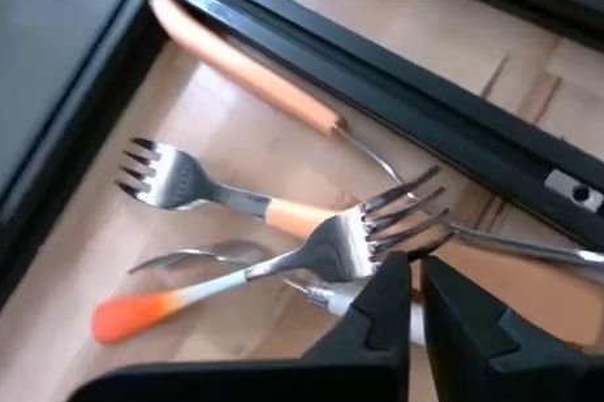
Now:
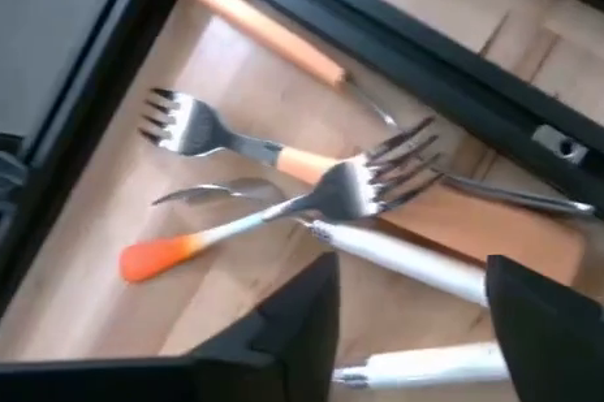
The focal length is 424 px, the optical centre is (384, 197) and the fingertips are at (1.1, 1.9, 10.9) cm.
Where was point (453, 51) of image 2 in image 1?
[455, 95]
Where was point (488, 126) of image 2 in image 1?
[494, 173]
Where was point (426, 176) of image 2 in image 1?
[437, 234]
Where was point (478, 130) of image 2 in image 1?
[482, 176]
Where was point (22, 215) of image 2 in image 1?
out of view
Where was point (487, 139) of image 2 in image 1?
[492, 186]
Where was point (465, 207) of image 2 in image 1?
[473, 261]
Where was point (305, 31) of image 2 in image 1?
[297, 78]
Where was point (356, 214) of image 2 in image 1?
[351, 274]
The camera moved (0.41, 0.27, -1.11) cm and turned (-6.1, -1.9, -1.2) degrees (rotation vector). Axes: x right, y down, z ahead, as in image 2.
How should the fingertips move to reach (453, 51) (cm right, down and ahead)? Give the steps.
Match in image 1: (455, 95)
Lens distortion: small
With the camera's turn undone = (455, 95) rotated by (6.1, 1.9, 1.2) degrees = (475, 47)
Shift in x = 475 − 453 = 22 px
Pixels from centre = 475 − 384 = 91 px
Depth = (focal length × move right − pixels from centre × move ahead) / shift = (424 × 0.41 − 91 × (-1.11)) / 22 = (173.84 − (-101.01)) / 22 = 274.85 / 22 = 12.5 cm
Right of the camera = (x − centre x) × depth / focal length = (453 − 384) × 12.5 / 424 = 2.0 cm
Down from the camera = (y − centre y) × depth / focal length = (51 − 197) × 12.5 / 424 = -4.3 cm
From the fingertips = (right, down, depth) − fingertips = (2.0, -4.3, 12.5) − (1.1, 1.9, 10.9) = (0.9, -6.2, 1.6) cm
Between the fingers? no
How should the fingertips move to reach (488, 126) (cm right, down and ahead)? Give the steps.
Match in image 1: (494, 173)
Lens distortion: small
With the camera's turn undone = (494, 173) rotated by (6.1, 1.9, 1.2) degrees = (511, 129)
Shift in x = 511 − 488 = 23 px
Pixels from centre = 511 − 384 = 127 px
Depth = (focal length × move right − pixels from centre × move ahead) / shift = (424 × 0.41 − 127 × (-1.11)) / 23 = (173.84 − (-140.97)) / 23 = 314.81 / 23 = 13.7 cm
Right of the camera = (x − centre x) × depth / focal length = (488 − 384) × 13.7 / 424 = 3.4 cm
Down from the camera = (y − centre y) × depth / focal length = (126 − 197) × 13.7 / 424 = -2.3 cm
From the fingertips = (right, down, depth) − fingertips = (3.4, -2.3, 13.7) − (1.1, 1.9, 10.9) = (2.3, -4.2, 2.8) cm
Between the fingers? no
